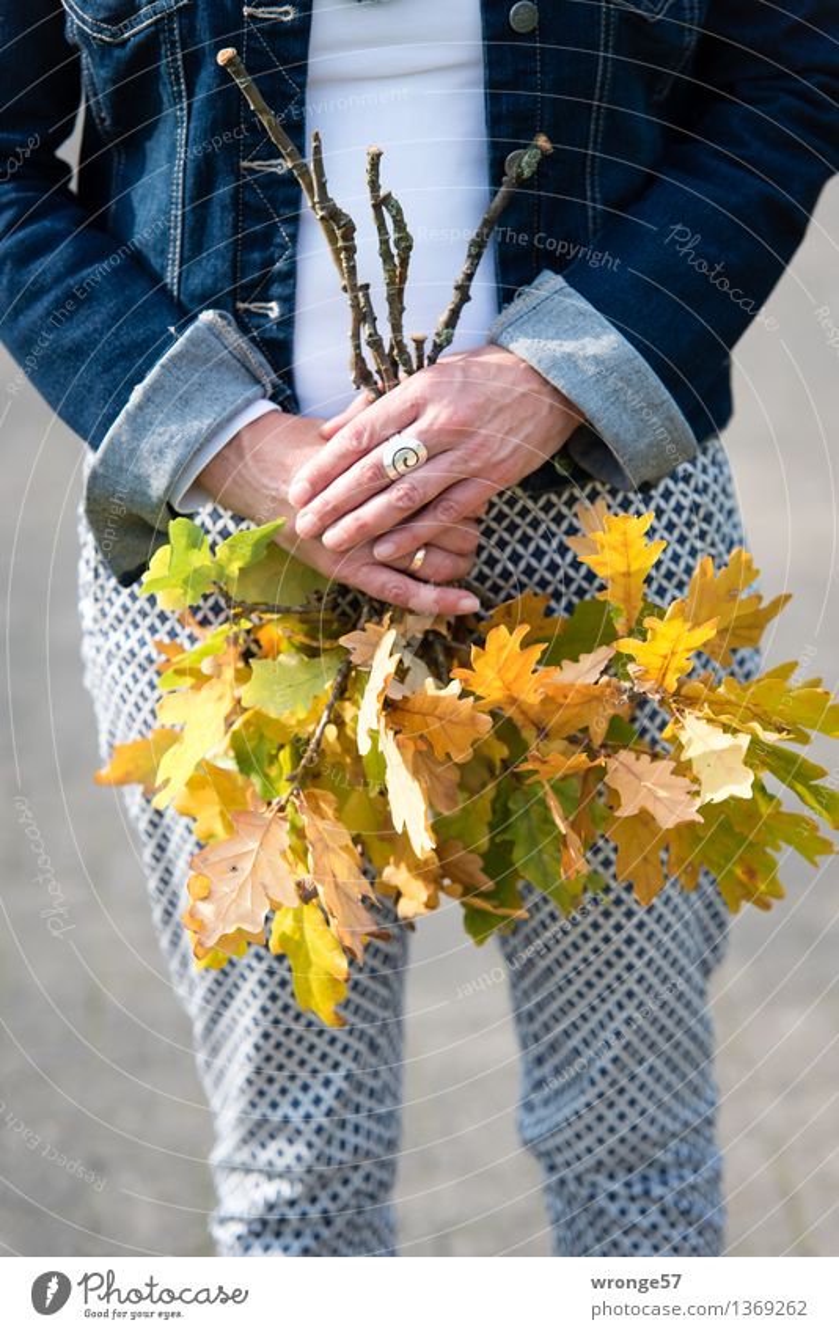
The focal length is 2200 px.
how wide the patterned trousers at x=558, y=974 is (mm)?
338 millimetres
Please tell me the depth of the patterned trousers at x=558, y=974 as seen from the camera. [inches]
52.8 inches
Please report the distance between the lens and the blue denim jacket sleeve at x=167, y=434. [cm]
121.8 centimetres
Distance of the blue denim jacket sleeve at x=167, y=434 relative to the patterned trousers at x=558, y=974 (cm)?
40.7 centimetres
